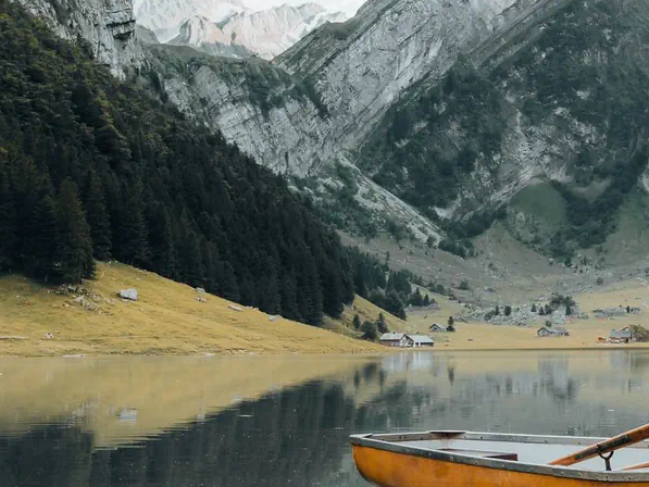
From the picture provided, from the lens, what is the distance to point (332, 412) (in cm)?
4108

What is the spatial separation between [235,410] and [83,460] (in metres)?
15.5

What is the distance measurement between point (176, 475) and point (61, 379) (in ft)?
131

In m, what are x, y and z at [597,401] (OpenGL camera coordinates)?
(11.51, -6.66, -49.38)

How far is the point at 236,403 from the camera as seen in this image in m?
44.4

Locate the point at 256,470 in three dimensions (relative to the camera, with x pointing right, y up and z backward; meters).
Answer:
(-1.37, -4.64, -24.40)

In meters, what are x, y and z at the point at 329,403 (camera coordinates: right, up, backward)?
(0.26, -6.14, -45.53)

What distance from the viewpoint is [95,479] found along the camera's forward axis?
22627mm

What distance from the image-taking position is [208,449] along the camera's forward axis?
2820cm

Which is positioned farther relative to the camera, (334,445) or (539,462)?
(334,445)

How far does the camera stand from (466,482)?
1631 centimetres

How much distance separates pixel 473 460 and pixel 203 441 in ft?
48.7

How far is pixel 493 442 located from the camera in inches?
809

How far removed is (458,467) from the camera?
1650 cm

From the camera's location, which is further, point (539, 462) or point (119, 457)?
point (119, 457)

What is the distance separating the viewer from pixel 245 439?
30.7m

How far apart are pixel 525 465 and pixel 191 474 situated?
966 cm

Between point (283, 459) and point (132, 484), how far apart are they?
16.7 ft

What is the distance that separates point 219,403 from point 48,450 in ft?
55.4

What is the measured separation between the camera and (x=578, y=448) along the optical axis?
18.8m
